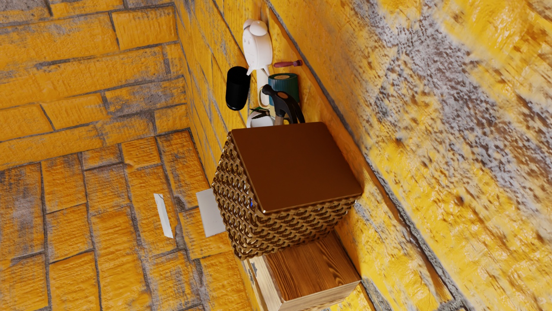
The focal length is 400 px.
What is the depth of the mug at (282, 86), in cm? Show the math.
Edge pixels: (274, 74), (274, 105)
Real span parallel to the image plane ≈ 8.4 cm
Span in the image = 105 − 74 = 31 px
Distance = focal length × real span / span in the image = 400 × 8.4 / 31 = 108.4 cm
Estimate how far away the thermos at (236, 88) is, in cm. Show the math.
Edge pixels: (240, 66), (235, 110)
Real span parallel to the image plane ≈ 17.4 cm
Span in the image = √((240 − 235)² + (110 − 66)²) = 44 px
Distance = focal length × real span / span in the image = 400 × 17.4 / 44 = 158.2 cm
